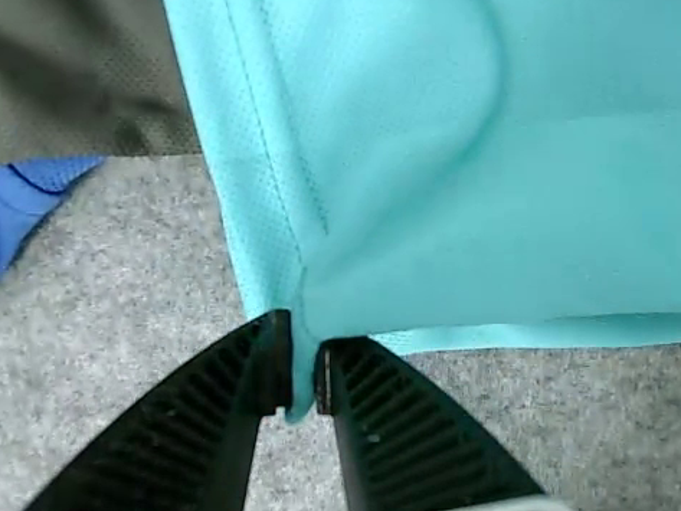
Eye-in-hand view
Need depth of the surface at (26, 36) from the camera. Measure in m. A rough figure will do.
It's about 0.14 meters away.
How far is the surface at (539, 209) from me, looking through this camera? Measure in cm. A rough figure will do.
Roughly 14 centimeters from the viewpoint.
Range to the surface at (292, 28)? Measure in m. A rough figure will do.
Its depth is about 0.14 meters.
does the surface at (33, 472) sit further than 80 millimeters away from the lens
yes
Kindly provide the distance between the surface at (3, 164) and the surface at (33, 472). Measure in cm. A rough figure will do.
Straight line: 9 centimeters.
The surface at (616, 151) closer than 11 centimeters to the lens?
no
